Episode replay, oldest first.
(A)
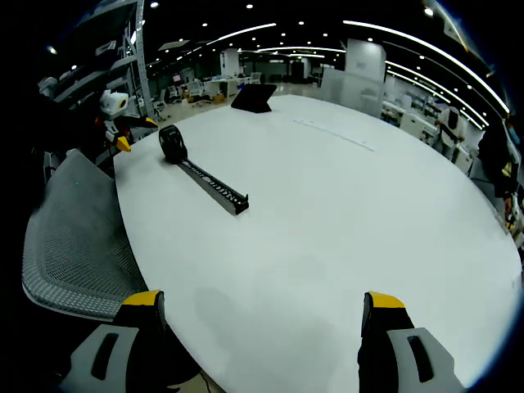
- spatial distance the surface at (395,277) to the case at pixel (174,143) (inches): 19
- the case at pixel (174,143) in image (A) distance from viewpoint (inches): 14
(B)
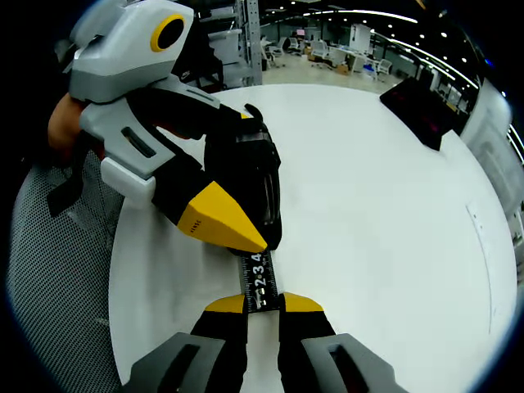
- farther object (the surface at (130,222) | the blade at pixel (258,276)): surface at (130,222)
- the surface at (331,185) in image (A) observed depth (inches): 11
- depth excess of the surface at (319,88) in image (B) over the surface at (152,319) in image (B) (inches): 11
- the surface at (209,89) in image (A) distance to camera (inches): 140
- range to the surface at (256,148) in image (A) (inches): 15
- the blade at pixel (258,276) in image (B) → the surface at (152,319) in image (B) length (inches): 5
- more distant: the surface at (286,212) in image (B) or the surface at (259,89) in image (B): surface at (259,89) in image (B)
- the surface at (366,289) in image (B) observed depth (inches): 5
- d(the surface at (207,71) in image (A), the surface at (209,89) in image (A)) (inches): 70
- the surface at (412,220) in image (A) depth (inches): 9
